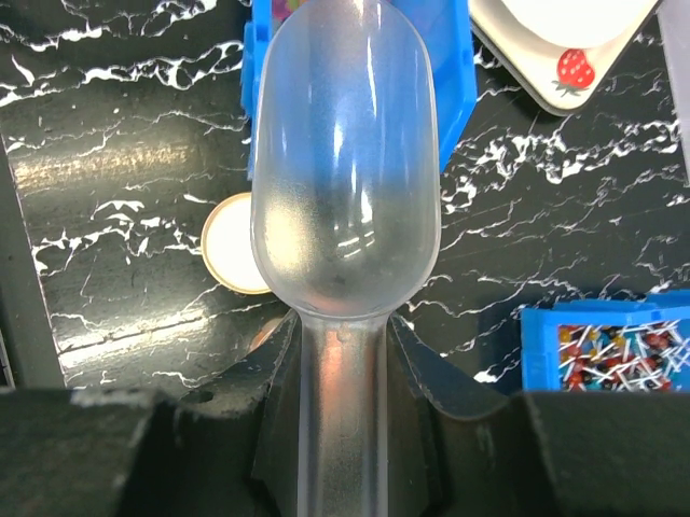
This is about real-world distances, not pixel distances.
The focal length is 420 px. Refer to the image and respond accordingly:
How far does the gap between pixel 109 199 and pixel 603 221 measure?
0.504m

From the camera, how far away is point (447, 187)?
42.3 cm

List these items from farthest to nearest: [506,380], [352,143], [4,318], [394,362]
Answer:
[506,380] → [4,318] → [352,143] → [394,362]

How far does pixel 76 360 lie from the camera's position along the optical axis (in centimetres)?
32.5

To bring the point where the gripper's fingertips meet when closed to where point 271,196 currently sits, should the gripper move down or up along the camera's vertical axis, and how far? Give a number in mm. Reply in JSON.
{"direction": "up", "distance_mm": 39}

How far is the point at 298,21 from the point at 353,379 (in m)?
0.108

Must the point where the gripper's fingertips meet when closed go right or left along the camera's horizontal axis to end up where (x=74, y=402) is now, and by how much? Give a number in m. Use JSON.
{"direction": "left", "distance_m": 0.021}

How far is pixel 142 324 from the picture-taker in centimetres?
34.0

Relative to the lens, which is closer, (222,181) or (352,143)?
(352,143)

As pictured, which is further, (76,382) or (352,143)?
(76,382)

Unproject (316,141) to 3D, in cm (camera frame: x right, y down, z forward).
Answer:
(-0.9, -3.4, 11.8)

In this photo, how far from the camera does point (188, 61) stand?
1.164 ft

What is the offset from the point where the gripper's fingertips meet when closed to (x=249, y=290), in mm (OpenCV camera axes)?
(-83, 4, 211)

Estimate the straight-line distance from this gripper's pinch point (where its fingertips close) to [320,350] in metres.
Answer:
0.028

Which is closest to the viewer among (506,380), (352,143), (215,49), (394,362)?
(394,362)

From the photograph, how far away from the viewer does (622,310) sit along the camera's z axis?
1.157 ft

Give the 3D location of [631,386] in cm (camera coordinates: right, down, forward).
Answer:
(30.9, 13.5, 45.7)

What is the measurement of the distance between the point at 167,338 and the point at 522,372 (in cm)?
34.9

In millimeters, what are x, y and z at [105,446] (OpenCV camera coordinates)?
(-19, 14, 32)

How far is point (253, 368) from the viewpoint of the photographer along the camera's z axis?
3.59 inches

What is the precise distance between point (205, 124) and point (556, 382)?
38.9cm

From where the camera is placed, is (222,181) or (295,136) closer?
(295,136)

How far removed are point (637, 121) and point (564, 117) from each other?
0.109m

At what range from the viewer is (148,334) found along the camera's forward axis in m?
0.341

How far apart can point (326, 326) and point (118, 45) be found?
13.53 inches

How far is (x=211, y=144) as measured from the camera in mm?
359

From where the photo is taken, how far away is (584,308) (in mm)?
385
